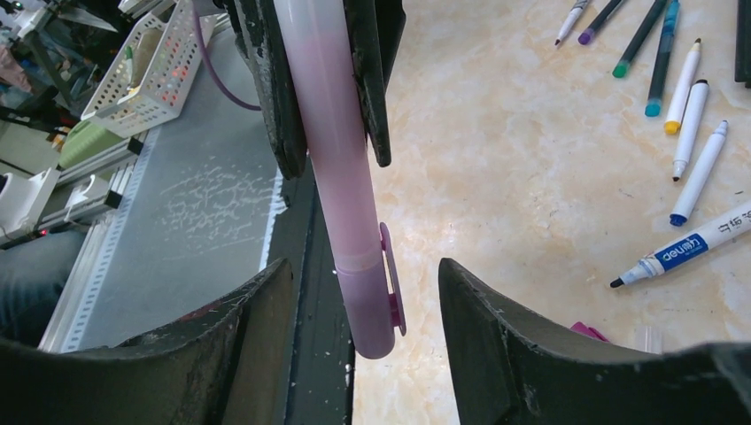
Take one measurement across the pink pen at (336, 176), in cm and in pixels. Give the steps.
Actual span ≈ 1.3 cm
Edge pixels: (316, 181), (368, 169)
Apparent span = √((368 − 316)² + (181 − 169)²) = 53 px
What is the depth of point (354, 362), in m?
0.34
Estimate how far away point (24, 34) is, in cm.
231.6
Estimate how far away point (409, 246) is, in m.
0.36
